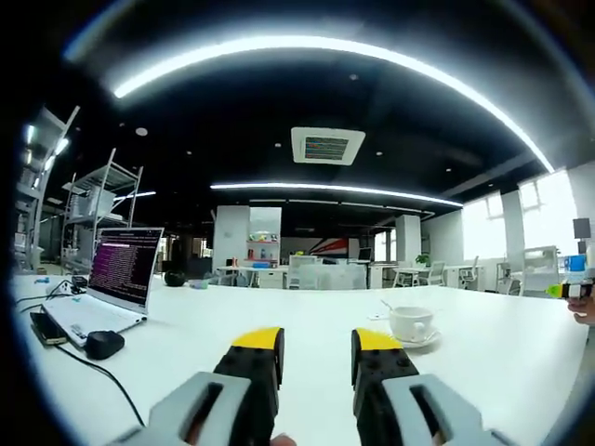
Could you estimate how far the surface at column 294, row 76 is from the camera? roughly 1.46 m
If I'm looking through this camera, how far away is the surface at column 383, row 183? roughly 3.97 m
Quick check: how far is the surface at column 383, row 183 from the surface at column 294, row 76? roughly 3.07 m
